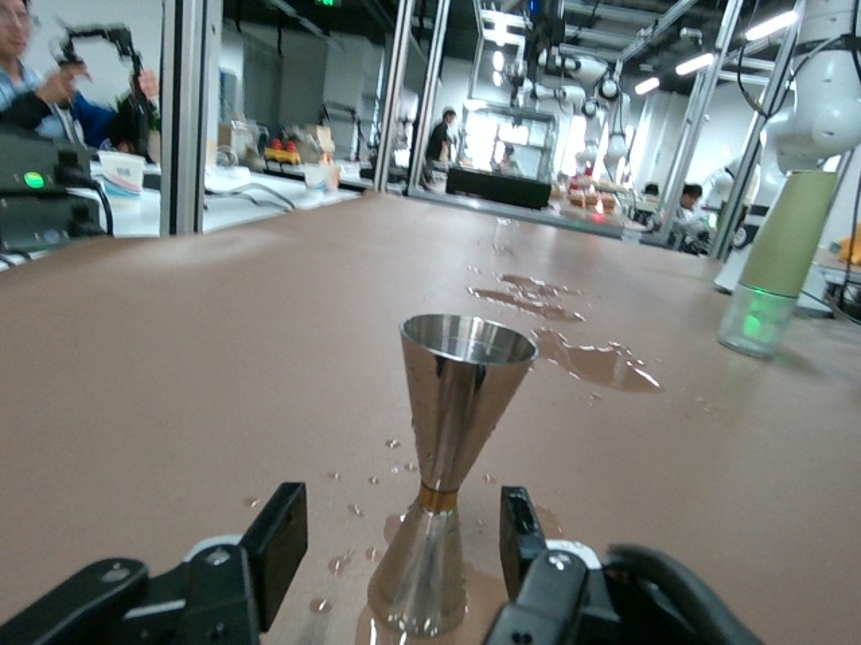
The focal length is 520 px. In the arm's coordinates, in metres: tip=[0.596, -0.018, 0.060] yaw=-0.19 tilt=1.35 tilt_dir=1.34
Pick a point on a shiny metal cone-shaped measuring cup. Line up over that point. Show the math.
Shiny metal cone-shaped measuring cup: pixel (467, 363)
Spot straight below the gripper: below the image
Error right in the image ~ 0.012 m
Error up in the image ~ 0.015 m
Image right, in the arm's axes = (cos(yaw), sin(yaw)) = (cos(-0.19), sin(-0.19)) = (0.982, -0.189)
Image up, in the arm's axes = (-sin(yaw), cos(yaw)) = (0.189, 0.982)
Move = error right * image right + error up * image up = 0.012 * (0.982, -0.189) + 0.015 * (0.189, 0.982) = (0.015, 0.012) m
Target = tip + move = (0.596, -0.018) + (0.015, 0.012) = (0.611, -0.006) m
Distance to move = sqrt(0.015**2 + 0.012**2) = 0.019 m
Lined up already (within 0.02 m)? 0.019 < 0.02, so yes
